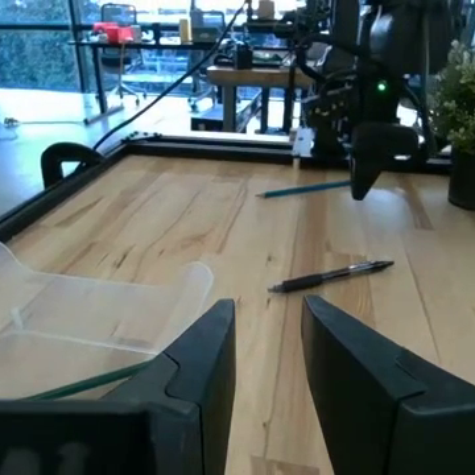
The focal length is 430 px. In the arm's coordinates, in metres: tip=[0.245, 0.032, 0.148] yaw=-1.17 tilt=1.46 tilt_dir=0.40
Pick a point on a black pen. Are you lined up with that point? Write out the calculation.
Black pen: at (374, 265)
Spot straight below the gripper: below the image
Error right in the image ≈ 0.143 m
Error up in the image ≈ 0.294 m
Image right, in the arm's axes = (cos(yaw), sin(yaw)) = (cos(-1.17), sin(-1.17)) = (0.390, -0.921)
Image up, in the arm's axes = (-sin(yaw), cos(yaw)) = (0.921, 0.390)
Move = error right * image right + error up * image up = 0.143 * (0.390, -0.921) + 0.294 * (0.921, 0.390) = (0.327, -0.017) m
New position = tip + move = (0.245, 0.032) + (0.327, -0.017) = (0.572, 0.015) m
Length of the move = sqrt(0.327^2 + (-0.017)^2) = 0.327 m
Lined up (within 0.02 m)? 0.327 >= 0.02, so no
